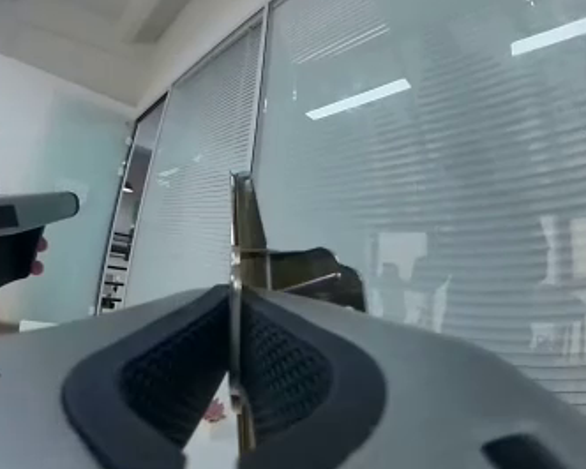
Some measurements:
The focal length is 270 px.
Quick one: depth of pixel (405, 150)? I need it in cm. 62.0 cm
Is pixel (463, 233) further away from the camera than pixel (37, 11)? no
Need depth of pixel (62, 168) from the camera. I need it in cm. 183.3 cm
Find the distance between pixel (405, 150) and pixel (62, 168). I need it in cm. 269.7 cm
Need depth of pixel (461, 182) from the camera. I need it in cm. 53.8 cm
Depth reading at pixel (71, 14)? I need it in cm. 161.9 cm
